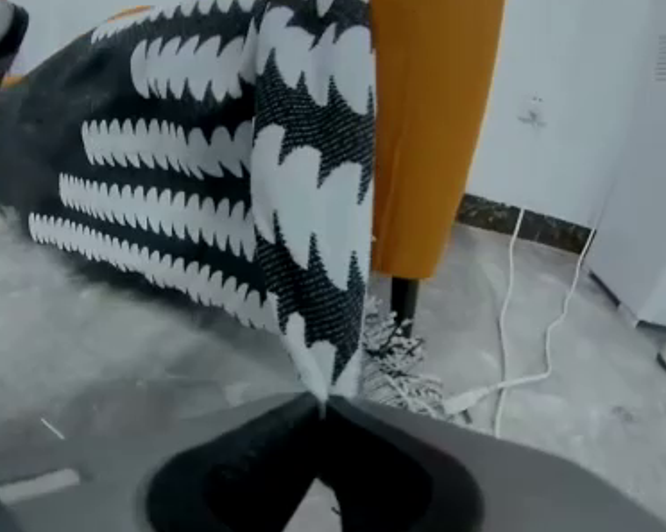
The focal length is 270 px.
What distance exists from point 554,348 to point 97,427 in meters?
0.658

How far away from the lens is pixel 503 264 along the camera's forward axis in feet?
2.013

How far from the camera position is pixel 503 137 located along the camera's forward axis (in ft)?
2.185

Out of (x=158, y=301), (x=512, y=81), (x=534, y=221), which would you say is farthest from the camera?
(x=534, y=221)

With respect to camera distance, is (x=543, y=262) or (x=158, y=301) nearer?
(x=158, y=301)

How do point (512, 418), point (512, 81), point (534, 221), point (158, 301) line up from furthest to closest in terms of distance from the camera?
point (534, 221) > point (512, 81) > point (158, 301) > point (512, 418)

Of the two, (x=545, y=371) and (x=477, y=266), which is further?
(x=477, y=266)

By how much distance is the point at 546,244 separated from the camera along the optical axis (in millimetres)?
765

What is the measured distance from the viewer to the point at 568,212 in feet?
2.260

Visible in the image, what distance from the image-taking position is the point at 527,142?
642 millimetres

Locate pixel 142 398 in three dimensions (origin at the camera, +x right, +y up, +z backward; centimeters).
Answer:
(-21.5, -15.2, -24.9)

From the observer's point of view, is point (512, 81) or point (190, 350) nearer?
point (190, 350)

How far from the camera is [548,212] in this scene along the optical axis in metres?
0.723

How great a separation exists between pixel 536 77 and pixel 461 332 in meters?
0.711

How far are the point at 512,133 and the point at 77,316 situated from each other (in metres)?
1.070

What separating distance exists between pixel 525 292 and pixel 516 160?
16.81 inches

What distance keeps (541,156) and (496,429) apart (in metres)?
0.753

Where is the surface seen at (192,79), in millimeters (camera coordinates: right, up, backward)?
(-91, 123, -144)

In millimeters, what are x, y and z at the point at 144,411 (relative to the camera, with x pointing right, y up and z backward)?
(-206, -160, -238)

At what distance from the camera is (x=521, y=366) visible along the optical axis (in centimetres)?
34.9

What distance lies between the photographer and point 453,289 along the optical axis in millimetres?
506

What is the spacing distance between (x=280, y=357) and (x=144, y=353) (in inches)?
7.15

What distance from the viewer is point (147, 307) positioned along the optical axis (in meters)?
0.362
